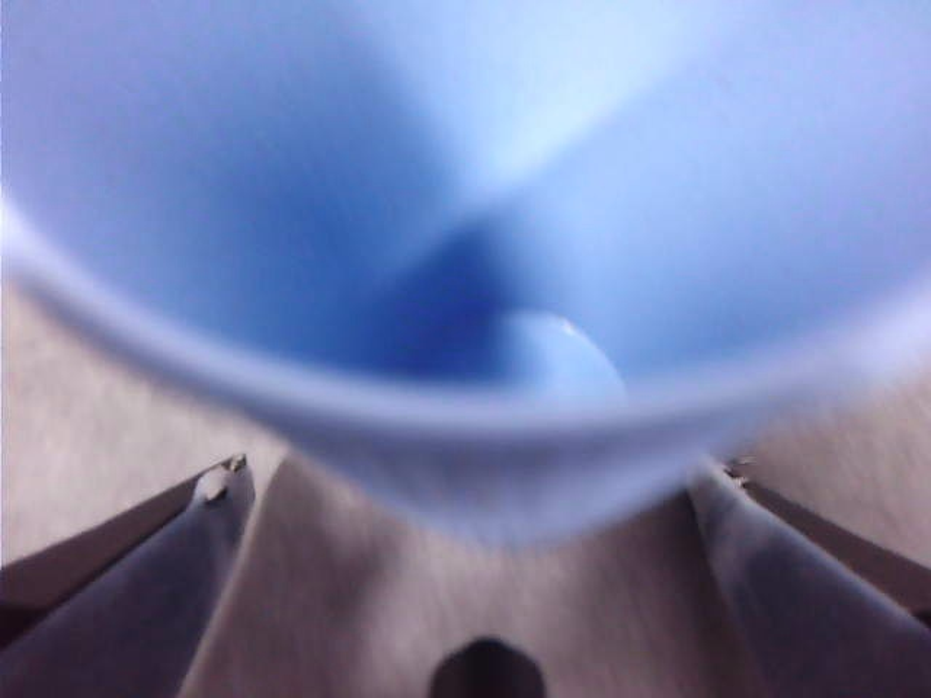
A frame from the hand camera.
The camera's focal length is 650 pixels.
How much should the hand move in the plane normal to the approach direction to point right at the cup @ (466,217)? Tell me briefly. You'd move 0.2 centimetres to the left and 5.1 centimetres up.
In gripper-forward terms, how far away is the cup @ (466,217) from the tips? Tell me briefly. Approx. 0.9 centimetres.
